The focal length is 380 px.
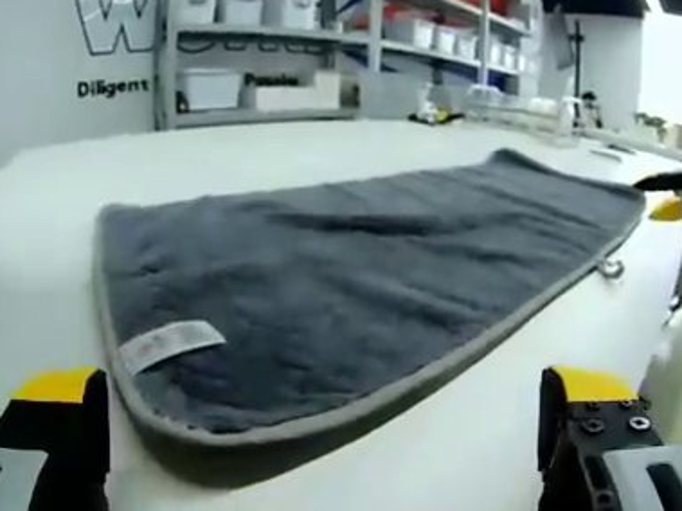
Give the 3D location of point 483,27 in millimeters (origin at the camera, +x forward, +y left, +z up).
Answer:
(3181, -1488, 2249)

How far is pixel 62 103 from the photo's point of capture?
6.267 feet

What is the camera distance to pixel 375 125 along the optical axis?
4.254 feet

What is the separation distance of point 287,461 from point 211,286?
14.0 cm

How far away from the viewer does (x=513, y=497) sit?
11.6 centimetres

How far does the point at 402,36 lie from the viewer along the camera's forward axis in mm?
2933

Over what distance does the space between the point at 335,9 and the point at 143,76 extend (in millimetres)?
1780

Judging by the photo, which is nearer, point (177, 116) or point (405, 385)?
point (405, 385)

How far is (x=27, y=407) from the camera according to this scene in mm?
71

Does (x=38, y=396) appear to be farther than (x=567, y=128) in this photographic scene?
No

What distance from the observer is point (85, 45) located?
1852 mm

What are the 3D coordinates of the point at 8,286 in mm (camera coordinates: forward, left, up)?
(210, 253, -34)

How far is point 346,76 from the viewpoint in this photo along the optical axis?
9.651 feet

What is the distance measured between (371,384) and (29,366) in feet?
0.594

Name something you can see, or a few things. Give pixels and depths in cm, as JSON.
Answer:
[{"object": "white table", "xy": [9, 245], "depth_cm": 27.0}, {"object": "small white label", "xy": [170, 346], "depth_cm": 17.8}, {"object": "grey towel", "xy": [341, 281], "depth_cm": 26.3}]

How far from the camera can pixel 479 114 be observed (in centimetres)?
144.3

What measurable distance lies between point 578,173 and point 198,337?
32.58 inches

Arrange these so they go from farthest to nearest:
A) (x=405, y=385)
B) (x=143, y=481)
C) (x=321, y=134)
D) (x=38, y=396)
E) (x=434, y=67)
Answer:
(x=434, y=67) > (x=321, y=134) > (x=405, y=385) > (x=143, y=481) > (x=38, y=396)
